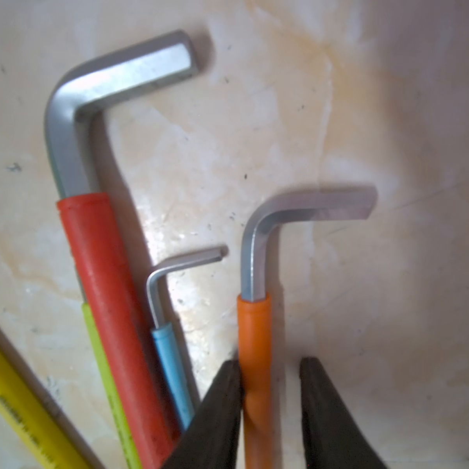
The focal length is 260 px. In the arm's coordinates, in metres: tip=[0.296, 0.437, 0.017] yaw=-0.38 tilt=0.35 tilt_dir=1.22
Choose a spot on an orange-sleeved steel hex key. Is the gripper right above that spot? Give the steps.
Orange-sleeved steel hex key: pixel (255, 324)
Spot straight below the gripper: (268, 381)
Error right in the picture ~ -0.004 m
Error up in the picture ~ 0.025 m
Picture right, in the arm's axes = (cos(yaw), sin(yaw)) = (cos(-0.38), sin(-0.38)) = (0.929, -0.371)
Picture up, in the arm's axes = (-sin(yaw), cos(yaw)) = (0.371, 0.929)
Move = error right * picture right + error up * picture up = -0.004 * (0.929, -0.371) + 0.025 * (0.371, 0.929) = (0.006, 0.025) m
Target = tip + move = (0.296, 0.437) + (0.006, 0.025) = (0.302, 0.462) m
Length of the move = sqrt(0.006**2 + 0.025**2) = 0.026 m
Lined up (within 0.02 m)? 0.026 >= 0.02, so no
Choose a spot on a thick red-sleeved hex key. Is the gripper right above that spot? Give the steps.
Thick red-sleeved hex key: pixel (105, 285)
Spot straight below the gripper: (268, 381)
Error right in the picture ~ -0.051 m
Error up in the picture ~ 0.037 m
Picture right, in the arm's axes = (cos(yaw), sin(yaw)) = (cos(-0.38), sin(-0.38)) = (0.929, -0.371)
Picture up, in the arm's axes = (-sin(yaw), cos(yaw)) = (0.371, 0.929)
Move = error right * picture right + error up * picture up = -0.051 * (0.929, -0.371) + 0.037 * (0.371, 0.929) = (-0.034, 0.053) m
Target = tip + move = (0.296, 0.437) + (-0.034, 0.053) = (0.262, 0.490) m
Length of the move = sqrt((-0.034)**2 + 0.053**2) = 0.063 m
Lined up (within 0.02 m)? 0.063 >= 0.02, so no
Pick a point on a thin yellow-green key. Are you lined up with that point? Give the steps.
Thin yellow-green key: pixel (107, 390)
Spot straight below the gripper: (268, 381)
Error right in the picture ~ -0.057 m
Error up in the picture ~ -0.001 m
Picture right, in the arm's axes = (cos(yaw), sin(yaw)) = (cos(-0.38), sin(-0.38)) = (0.929, -0.371)
Picture up, in the arm's axes = (-sin(yaw), cos(yaw)) = (0.371, 0.929)
Move = error right * picture right + error up * picture up = -0.057 * (0.929, -0.371) + (-0.001) * (0.371, 0.929) = (-0.053, 0.020) m
Target = tip + move = (0.296, 0.437) + (-0.053, 0.020) = (0.243, 0.457) m
Length of the move = sqrt((-0.053)**2 + 0.020**2) = 0.057 m
Lined up (within 0.02 m)? 0.057 >= 0.02, so no
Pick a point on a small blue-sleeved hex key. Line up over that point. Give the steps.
Small blue-sleeved hex key: pixel (170, 361)
Spot straight below the gripper: (268, 381)
Error right in the picture ~ -0.034 m
Error up in the picture ~ 0.008 m
Picture right, in the arm's axes = (cos(yaw), sin(yaw)) = (cos(-0.38), sin(-0.38)) = (0.929, -0.371)
Picture up, in the arm's axes = (-sin(yaw), cos(yaw)) = (0.371, 0.929)
Move = error right * picture right + error up * picture up = -0.034 * (0.929, -0.371) + 0.008 * (0.371, 0.929) = (-0.029, 0.020) m
Target = tip + move = (0.296, 0.437) + (-0.029, 0.020) = (0.267, 0.457) m
Length of the move = sqrt((-0.029)**2 + 0.020**2) = 0.035 m
Already lined up (within 0.02 m)? 0.035 >= 0.02, so no
